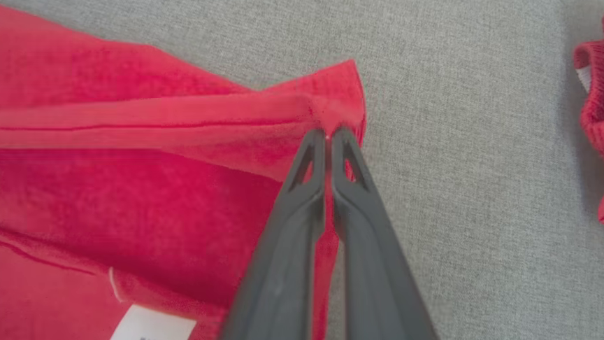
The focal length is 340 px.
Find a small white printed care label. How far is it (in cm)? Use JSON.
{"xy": [152, 333], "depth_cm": 11.4}
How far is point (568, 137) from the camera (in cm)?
19.4
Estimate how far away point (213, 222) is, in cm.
14.8
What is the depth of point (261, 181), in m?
0.155
